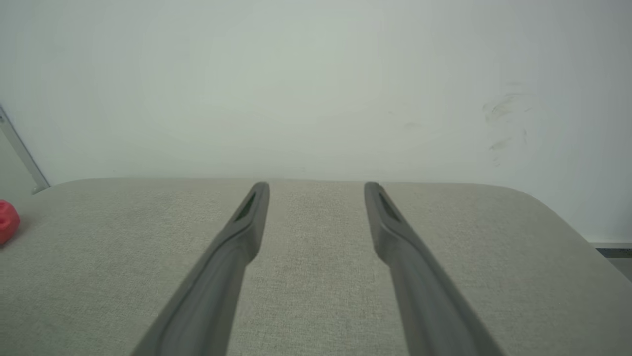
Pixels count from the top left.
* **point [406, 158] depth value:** 62 cm
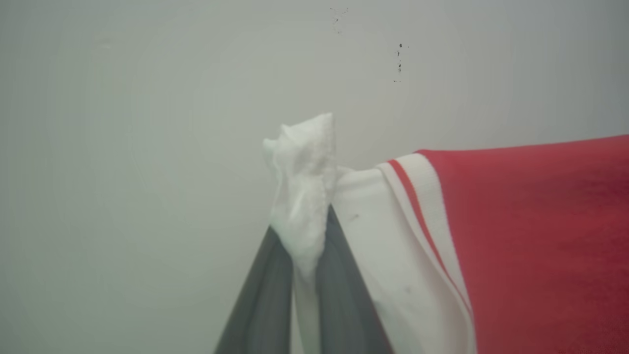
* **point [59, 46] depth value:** 26 cm
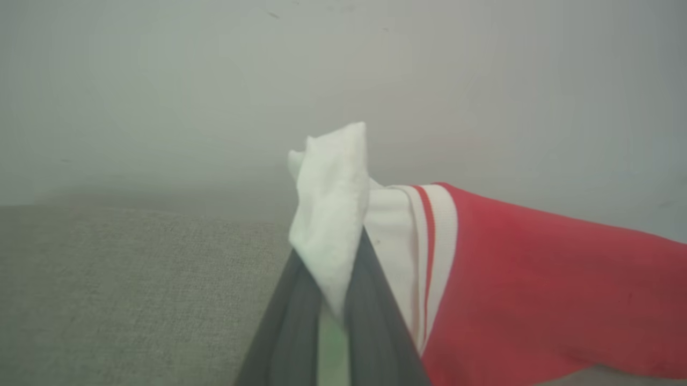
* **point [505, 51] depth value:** 29 cm
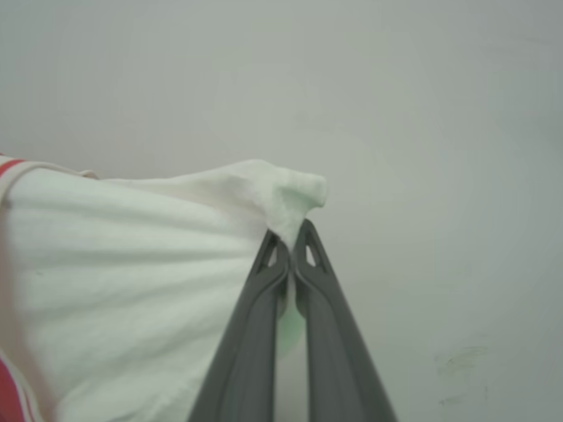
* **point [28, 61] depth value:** 35 cm
